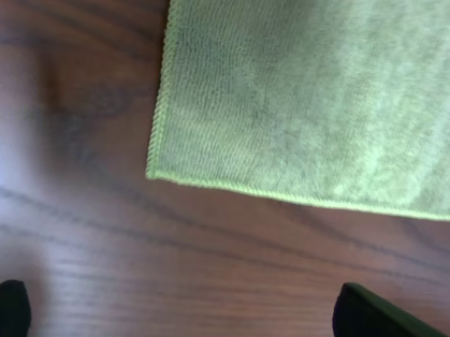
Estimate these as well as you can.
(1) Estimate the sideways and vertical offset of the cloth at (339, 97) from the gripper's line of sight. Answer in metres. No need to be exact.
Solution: Right 0.09 m / up 0.03 m
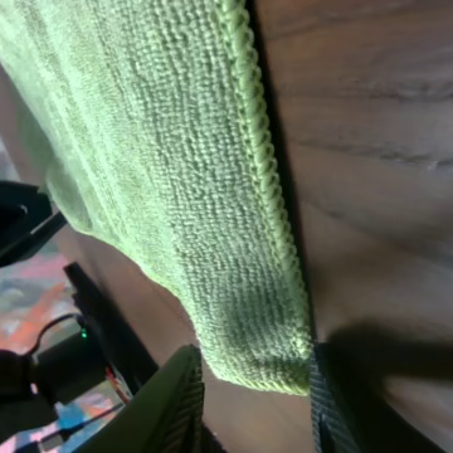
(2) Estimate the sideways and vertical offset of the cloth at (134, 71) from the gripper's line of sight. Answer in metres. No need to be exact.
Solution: Left 0.02 m / up 0.07 m
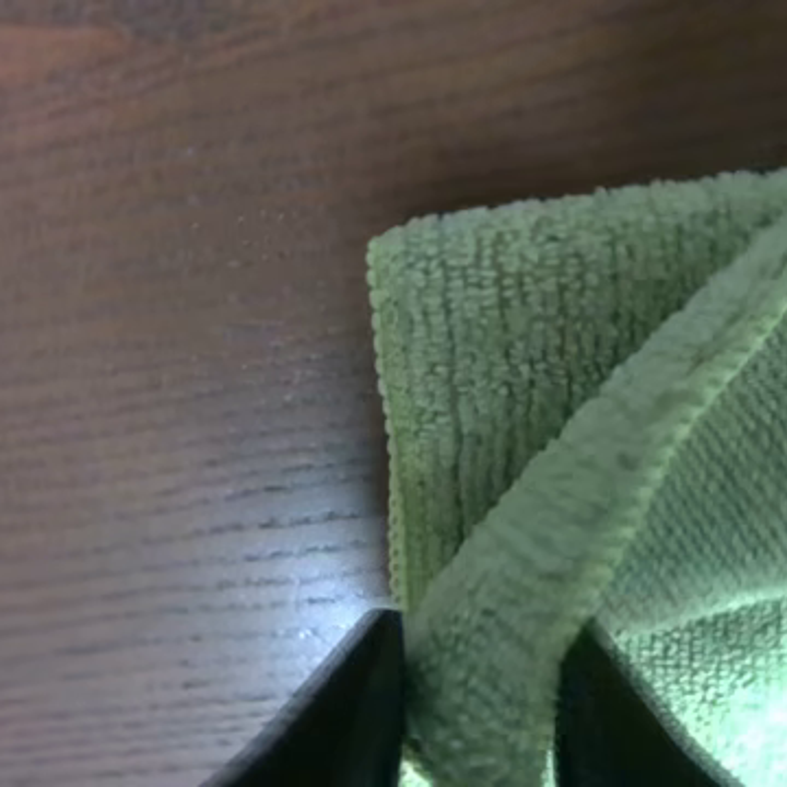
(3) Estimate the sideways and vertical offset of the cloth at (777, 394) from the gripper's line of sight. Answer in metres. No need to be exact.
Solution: Right 0.04 m / up 0.03 m
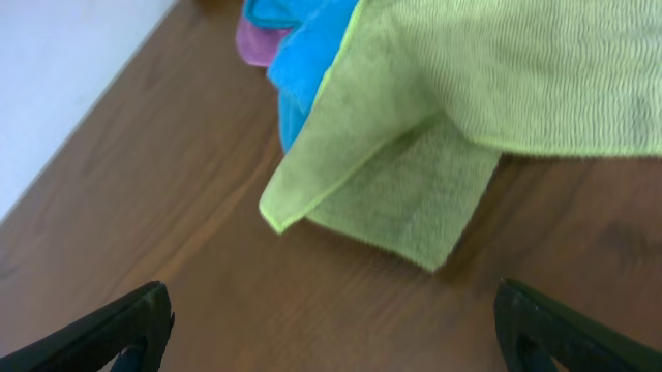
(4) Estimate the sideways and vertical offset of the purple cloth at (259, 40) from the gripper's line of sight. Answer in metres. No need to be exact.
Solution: Left 0.06 m / up 0.06 m
